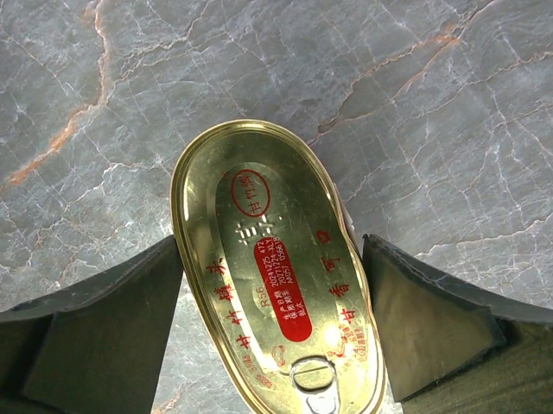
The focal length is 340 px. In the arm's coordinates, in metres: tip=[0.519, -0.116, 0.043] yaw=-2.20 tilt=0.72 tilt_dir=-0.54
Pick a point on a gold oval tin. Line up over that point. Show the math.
Gold oval tin: pixel (273, 267)
Where the gripper would land: (272, 246)
Gap right in the image ≈ 0.002 m
Gap up in the image ≈ -0.007 m
Image right, in the arm's axes = (cos(yaw), sin(yaw)) = (cos(-2.20), sin(-2.20)) = (-0.589, -0.808)
Image up, in the arm's axes = (-sin(yaw), cos(yaw)) = (0.808, -0.589)
Move = gap right * image right + gap up * image up = 0.002 * (-0.589, -0.808) + (-0.007) * (0.808, -0.589) = (-0.007, 0.003) m
Target = tip + move = (0.519, -0.116) + (-0.007, 0.003) = (0.512, -0.113) m
Length of the move = sqrt((-0.007)^2 + 0.003^2) = 0.008 m
Lined up already (within 0.02 m)? 0.008 < 0.02, so yes
